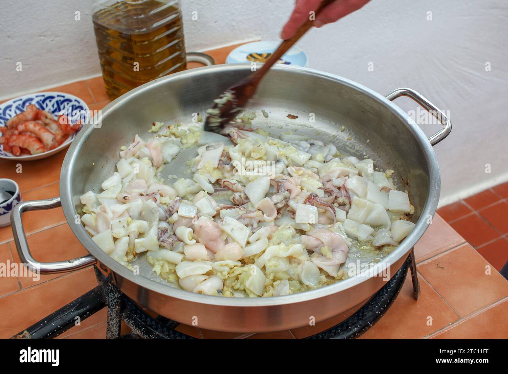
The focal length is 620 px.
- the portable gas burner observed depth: 24.9 inches
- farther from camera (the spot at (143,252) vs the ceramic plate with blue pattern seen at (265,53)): The ceramic plate with blue pattern seen at (265,53)
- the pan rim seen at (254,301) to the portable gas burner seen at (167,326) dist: 5.0 inches
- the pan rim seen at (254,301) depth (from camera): 21.7 inches
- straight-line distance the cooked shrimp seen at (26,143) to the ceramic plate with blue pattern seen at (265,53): 15.8 inches
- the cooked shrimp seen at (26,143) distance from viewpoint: 32.8 inches
